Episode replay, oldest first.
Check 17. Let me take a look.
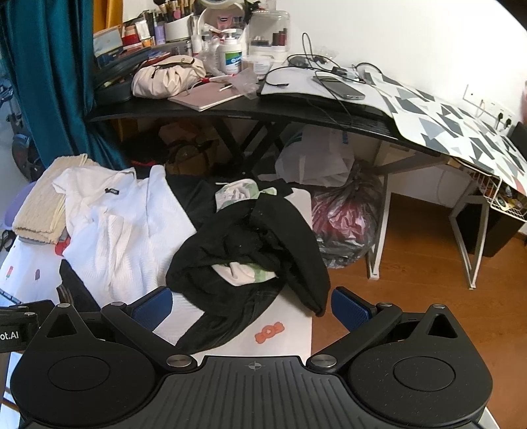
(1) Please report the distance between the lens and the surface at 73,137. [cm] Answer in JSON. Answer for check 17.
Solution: {"value_cm": 66.1}
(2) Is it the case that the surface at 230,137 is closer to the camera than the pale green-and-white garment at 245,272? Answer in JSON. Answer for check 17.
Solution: {"value": false}
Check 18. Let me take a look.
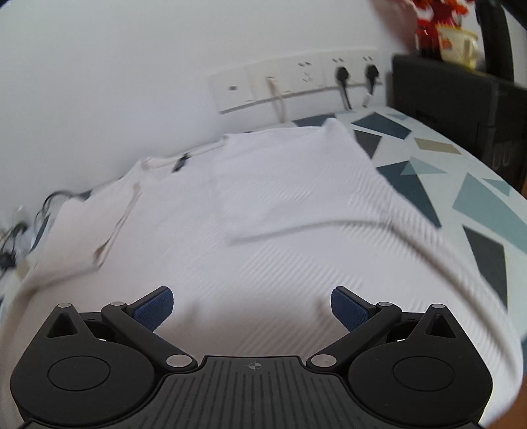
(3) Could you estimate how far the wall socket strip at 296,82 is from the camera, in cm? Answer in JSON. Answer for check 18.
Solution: {"value_cm": 47.5}
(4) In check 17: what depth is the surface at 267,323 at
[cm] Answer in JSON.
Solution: {"value_cm": 47.0}
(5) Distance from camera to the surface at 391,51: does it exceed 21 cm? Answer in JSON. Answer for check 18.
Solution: {"value": true}
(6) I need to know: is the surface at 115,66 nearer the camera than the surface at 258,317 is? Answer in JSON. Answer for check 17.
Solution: {"value": false}
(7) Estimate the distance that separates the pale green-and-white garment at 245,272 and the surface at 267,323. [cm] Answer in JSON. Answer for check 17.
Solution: {"value_cm": 12.9}
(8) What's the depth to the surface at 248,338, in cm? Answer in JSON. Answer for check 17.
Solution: {"value_cm": 45.2}
